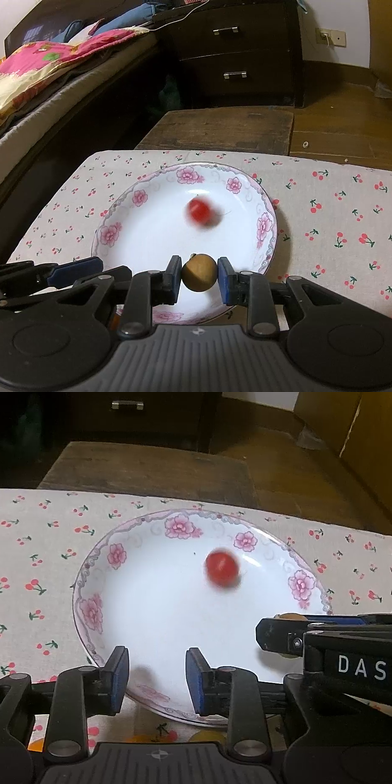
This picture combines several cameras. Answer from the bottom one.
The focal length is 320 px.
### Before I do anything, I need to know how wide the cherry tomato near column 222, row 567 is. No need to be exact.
3cm

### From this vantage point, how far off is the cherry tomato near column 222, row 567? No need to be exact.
25cm

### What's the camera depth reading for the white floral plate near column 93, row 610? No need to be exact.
21cm

